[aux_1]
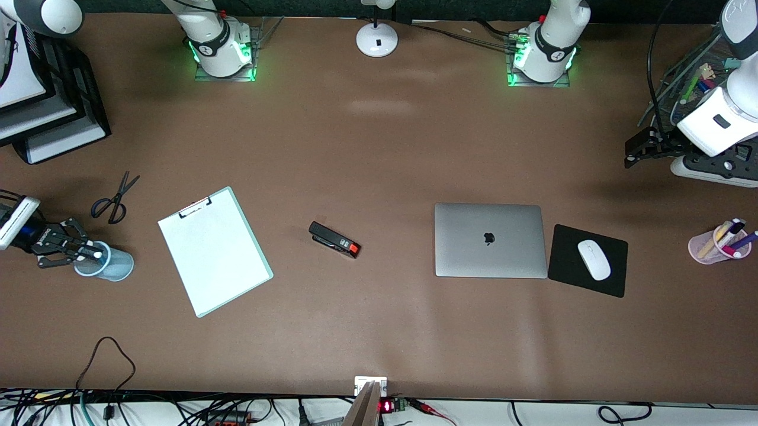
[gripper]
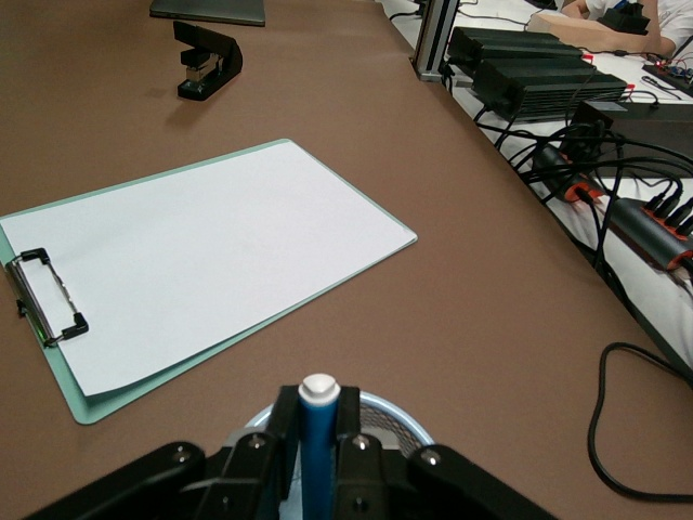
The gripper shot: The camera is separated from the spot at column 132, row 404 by 25.6 cm.
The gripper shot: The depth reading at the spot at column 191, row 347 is 28.6 cm.
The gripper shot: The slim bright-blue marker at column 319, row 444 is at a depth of 14.7 cm.
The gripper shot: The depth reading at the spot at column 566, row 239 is 44.7 cm.
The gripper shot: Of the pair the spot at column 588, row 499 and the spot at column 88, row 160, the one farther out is the spot at column 88, row 160.
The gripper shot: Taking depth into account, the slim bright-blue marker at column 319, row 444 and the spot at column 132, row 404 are 16.6 cm apart.
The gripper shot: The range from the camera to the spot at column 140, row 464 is 10.8 cm.
